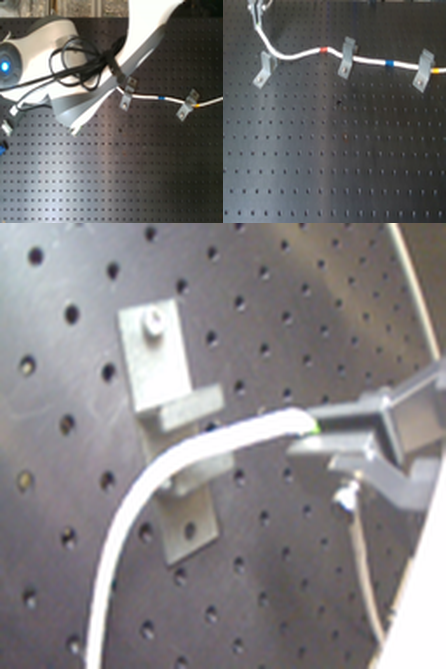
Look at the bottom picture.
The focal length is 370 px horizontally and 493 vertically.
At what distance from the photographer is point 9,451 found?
0.13m

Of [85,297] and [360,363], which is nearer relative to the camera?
[85,297]

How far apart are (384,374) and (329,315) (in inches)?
3.04

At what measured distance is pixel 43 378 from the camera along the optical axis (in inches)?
5.45

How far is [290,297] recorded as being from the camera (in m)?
0.22

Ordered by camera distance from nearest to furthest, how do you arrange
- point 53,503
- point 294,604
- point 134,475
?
point 53,503 → point 134,475 → point 294,604

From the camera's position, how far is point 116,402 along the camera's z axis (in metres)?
0.16

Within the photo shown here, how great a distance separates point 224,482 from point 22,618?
11.1cm

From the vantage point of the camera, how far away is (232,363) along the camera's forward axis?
0.19 m

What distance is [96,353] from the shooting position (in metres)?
0.15

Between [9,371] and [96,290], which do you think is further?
[96,290]

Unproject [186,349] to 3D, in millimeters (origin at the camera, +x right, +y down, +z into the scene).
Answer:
(-20, -37, 178)

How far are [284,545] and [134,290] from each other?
137 mm

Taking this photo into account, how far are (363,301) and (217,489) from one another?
173mm

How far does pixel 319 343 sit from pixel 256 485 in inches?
3.44

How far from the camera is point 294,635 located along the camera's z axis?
221mm

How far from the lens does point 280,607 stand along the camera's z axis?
0.21m

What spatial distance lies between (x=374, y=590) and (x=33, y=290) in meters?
0.28

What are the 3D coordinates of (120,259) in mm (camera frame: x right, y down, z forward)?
(-49, -66, 157)

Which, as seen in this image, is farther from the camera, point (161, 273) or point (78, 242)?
point (161, 273)

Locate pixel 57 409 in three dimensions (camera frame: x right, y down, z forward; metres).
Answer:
(-0.070, -0.012, 0.142)

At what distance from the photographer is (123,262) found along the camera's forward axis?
0.519ft

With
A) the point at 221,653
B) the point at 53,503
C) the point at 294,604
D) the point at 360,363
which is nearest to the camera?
the point at 53,503
